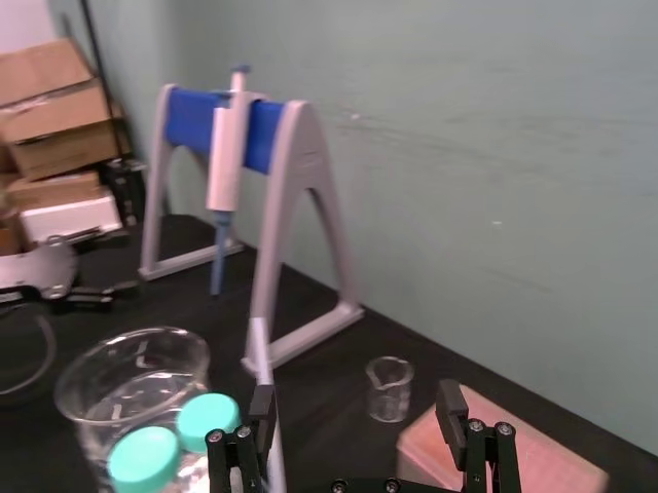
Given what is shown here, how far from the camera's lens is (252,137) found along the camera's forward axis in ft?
1.351

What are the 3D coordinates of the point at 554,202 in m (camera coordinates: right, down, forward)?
(0.319, -0.073, 0.580)

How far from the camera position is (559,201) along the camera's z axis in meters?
0.575

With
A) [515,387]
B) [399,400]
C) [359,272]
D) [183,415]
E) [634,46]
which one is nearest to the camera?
[183,415]

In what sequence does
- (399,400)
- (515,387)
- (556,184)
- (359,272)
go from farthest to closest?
(359,272), (556,184), (515,387), (399,400)

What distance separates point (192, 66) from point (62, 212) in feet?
2.654

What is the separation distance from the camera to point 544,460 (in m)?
0.283

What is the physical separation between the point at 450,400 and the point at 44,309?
0.591 m

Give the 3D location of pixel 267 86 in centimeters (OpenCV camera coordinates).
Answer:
(-15.4, -39.3, 95.1)

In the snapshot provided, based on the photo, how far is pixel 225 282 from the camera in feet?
1.989

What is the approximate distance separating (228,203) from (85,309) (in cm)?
16.8

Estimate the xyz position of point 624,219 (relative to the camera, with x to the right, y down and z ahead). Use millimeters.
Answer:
(381, -44, 525)

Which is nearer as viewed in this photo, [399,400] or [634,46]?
[399,400]

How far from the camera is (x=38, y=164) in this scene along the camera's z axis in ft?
5.059

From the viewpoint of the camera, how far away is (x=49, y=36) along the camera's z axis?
6.649ft

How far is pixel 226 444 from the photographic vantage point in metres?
0.131

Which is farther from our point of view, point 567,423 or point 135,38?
point 135,38

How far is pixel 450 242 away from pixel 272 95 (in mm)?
545

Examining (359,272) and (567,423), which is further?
(359,272)

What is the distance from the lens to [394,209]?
80.2cm

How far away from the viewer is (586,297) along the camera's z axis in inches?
23.28

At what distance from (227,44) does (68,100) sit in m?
0.878

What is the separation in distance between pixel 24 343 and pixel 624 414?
2.736ft
